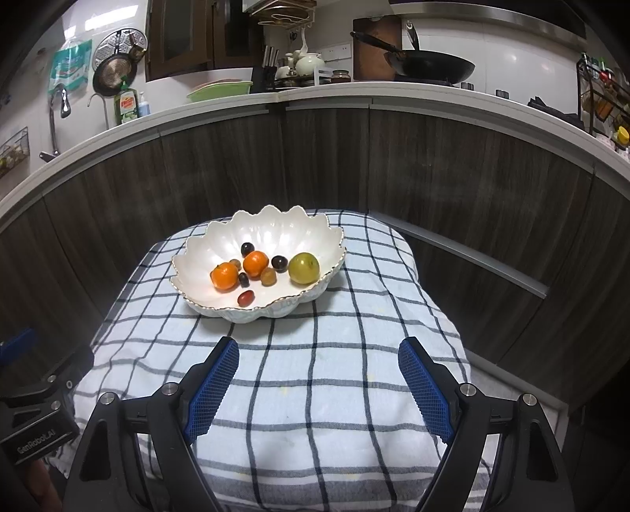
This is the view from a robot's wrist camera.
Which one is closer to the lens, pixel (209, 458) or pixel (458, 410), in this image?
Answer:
pixel (458, 410)
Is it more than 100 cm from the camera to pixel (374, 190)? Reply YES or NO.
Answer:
NO
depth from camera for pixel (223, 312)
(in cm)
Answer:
26.4 cm
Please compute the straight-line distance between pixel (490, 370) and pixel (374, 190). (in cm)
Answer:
71.6 cm
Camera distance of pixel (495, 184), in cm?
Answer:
41.4 cm
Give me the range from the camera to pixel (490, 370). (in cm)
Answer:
62.8 cm
